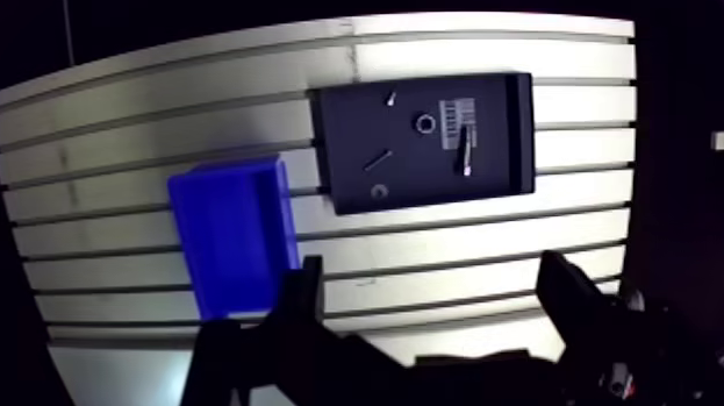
Q: distance from camera to the blue bin @ <230, 234>, in meters?
A: 0.468
Q: The barcode label @ <451, 109> from the blue bin @ <230, 234>, distance, in meters?
A: 0.266
Q: How far away does the thin screw @ <378, 159> sit from the point where this was shot, in meters?
A: 0.444
Q: Calculate the distance from the black tray @ <350, 129> to the thin screw @ <378, 159>. (in meters)
A: 0.041
Q: Say which is nearer to the lens: the barcode label @ <451, 109> or point <623, 243>.
A: barcode label @ <451, 109>
Q: Depth to the black tray @ <350, 129>, please. (in meters)
A: 0.438
Q: Point <447, 205> from point <692, 264>, distance, in meters?
A: 1.783
Q: Q: distance between point <162, 284> and point <37, 136>, in meters?
A: 0.240
